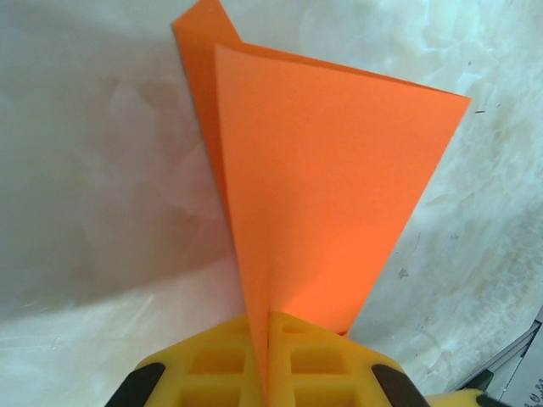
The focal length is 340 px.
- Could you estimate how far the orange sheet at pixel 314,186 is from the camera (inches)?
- 4.4 in
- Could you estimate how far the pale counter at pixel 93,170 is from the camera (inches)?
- 3.1 in
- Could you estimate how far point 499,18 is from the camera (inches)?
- 6.1 in
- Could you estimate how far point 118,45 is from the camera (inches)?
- 2.8 in
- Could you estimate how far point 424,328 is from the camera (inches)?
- 10.0 in
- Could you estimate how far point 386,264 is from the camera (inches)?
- 7.1 in
